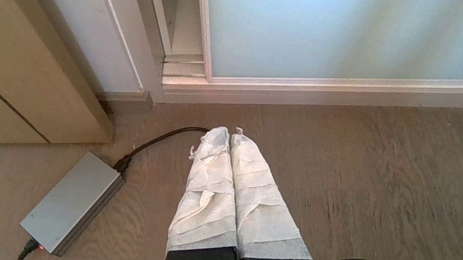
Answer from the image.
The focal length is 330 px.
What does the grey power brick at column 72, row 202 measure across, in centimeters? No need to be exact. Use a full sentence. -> The estimated width of the grey power brick at column 72, row 202 is 11 centimeters.
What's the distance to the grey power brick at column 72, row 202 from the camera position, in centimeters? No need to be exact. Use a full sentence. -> The range from the camera to the grey power brick at column 72, row 202 is 71 centimeters.
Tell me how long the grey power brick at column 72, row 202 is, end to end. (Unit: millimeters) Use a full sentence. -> The real-world length of the grey power brick at column 72, row 202 comes to approximately 215 millimeters.
